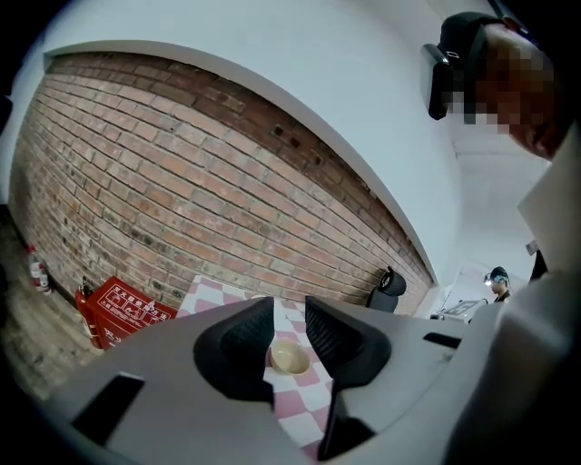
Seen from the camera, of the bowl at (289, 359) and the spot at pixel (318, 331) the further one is the bowl at (289, 359).
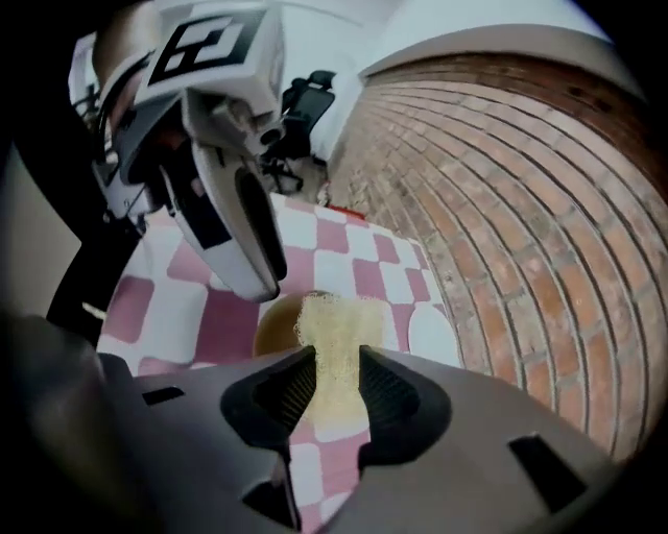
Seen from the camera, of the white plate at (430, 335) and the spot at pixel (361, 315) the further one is the white plate at (430, 335).
